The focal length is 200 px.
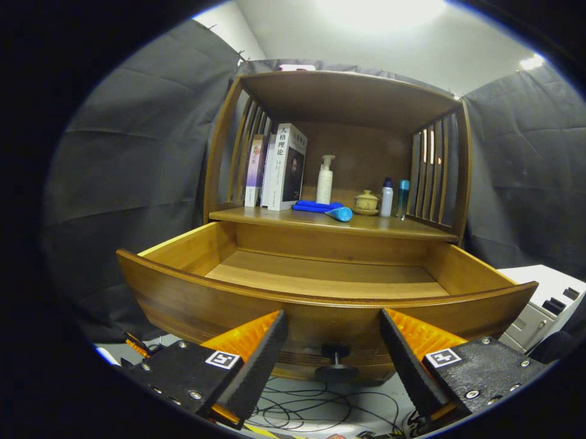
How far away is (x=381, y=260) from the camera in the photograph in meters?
0.434

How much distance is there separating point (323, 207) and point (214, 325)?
43.3cm

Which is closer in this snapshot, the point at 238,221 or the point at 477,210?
the point at 238,221

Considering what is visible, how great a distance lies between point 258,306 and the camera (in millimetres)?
146

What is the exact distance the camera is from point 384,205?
1.732 feet

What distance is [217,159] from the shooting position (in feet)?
1.230

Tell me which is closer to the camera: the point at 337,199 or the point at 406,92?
the point at 406,92

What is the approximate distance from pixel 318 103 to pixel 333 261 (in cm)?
49.5

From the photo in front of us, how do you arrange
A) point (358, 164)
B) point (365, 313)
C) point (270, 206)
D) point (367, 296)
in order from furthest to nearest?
point (358, 164), point (270, 206), point (367, 296), point (365, 313)

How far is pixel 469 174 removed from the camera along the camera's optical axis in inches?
10.96

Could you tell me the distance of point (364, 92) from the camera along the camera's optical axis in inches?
14.43

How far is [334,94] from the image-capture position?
1.322 feet

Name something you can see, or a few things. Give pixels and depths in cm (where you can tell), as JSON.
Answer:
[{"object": "countertop", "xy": [399, 228]}, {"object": "white pump bottle", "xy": [325, 180], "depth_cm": 56.3}, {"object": "light blue cylinder", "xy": [340, 214], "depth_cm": 39.1}, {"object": "small lidded cup", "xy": [366, 202], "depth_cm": 53.2}, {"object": "white box", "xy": [546, 304]}, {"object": "wooden drawer", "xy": [326, 304], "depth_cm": 13.7}]

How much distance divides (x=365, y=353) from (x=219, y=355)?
13.7cm

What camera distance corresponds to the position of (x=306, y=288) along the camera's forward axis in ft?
1.074

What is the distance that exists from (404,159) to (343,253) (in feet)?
1.555

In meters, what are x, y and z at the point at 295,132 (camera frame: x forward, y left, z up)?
(0.494, 0.004, 0.268)

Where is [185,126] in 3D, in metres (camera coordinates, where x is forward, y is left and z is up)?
(0.821, 0.586, 0.547)
